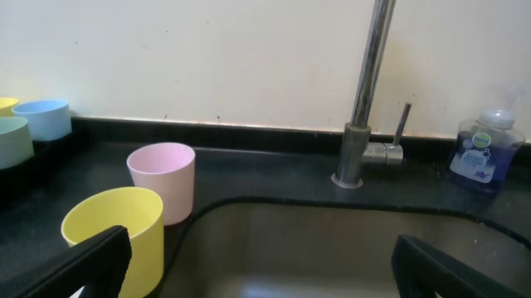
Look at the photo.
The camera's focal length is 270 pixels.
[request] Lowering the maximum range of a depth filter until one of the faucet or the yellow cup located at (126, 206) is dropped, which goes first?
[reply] the faucet
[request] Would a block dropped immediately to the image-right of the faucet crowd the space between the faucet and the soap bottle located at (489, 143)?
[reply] yes
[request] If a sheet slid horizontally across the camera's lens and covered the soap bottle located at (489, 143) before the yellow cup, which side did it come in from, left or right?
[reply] right
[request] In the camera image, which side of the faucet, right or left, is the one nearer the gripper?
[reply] left
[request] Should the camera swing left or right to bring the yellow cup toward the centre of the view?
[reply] left
